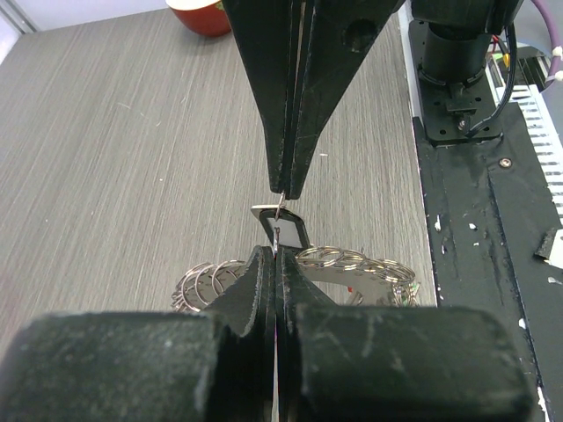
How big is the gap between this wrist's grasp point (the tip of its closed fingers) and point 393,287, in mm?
66

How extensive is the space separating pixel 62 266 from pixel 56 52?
44.8cm

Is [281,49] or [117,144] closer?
[281,49]

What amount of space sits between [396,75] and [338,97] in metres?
0.35

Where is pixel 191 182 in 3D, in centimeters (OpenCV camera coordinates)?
(-10.4, -3.5, 39.6)

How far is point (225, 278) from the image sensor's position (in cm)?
17.3

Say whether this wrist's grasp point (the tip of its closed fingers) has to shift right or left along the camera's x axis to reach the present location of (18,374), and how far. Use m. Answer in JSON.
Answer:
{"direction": "left", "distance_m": 0.020}

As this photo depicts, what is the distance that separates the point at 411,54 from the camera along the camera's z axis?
421 mm

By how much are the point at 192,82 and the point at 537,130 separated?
0.42m

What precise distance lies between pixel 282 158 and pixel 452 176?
0.844 ft

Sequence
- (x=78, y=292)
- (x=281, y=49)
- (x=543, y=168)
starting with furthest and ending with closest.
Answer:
1. (x=78, y=292)
2. (x=543, y=168)
3. (x=281, y=49)

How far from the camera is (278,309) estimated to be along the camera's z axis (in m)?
0.08

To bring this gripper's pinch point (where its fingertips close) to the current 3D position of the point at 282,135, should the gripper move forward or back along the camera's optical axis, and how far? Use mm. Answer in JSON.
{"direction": "back", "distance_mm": 29}

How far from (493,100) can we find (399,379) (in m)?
0.40

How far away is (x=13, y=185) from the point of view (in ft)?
1.51

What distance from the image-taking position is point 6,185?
1.522 ft

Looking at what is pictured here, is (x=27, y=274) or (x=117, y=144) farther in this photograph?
(x=117, y=144)

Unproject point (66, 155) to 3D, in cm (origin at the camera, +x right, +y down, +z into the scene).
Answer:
(-29.6, -7.9, 46.9)

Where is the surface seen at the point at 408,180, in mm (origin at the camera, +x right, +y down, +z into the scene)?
(124, -32, 337)

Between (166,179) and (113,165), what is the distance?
8.9cm

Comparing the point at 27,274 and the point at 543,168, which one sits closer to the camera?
the point at 543,168

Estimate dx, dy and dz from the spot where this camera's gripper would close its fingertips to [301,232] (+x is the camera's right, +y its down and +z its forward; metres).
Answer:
(0.012, -0.009, 0.015)

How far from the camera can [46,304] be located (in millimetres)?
358

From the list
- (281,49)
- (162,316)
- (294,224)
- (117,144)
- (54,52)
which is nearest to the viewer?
(162,316)

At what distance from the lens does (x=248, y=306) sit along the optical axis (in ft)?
0.28

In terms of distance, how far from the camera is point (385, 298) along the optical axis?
17.8 centimetres

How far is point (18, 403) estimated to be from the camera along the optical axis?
29mm
